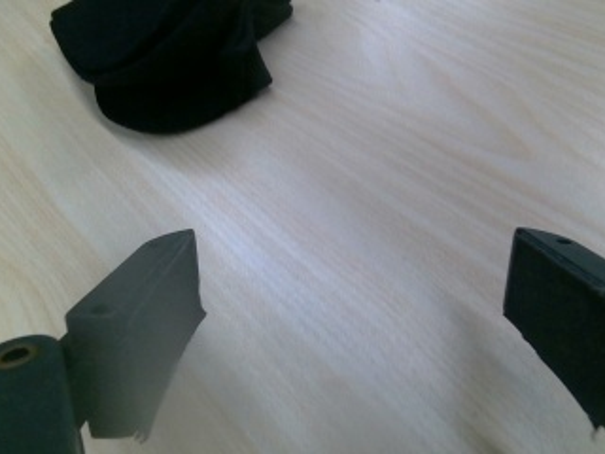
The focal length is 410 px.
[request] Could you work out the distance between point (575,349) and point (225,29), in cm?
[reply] 14.6 centimeters
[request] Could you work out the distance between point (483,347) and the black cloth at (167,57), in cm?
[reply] 13.7 centimeters
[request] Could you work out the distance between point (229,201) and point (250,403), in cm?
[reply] 6.7 centimeters
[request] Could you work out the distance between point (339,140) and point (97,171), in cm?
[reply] 9.1 centimeters
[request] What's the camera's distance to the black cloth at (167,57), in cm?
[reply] 14.3 centimeters
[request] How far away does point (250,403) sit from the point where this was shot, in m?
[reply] 0.109 meters
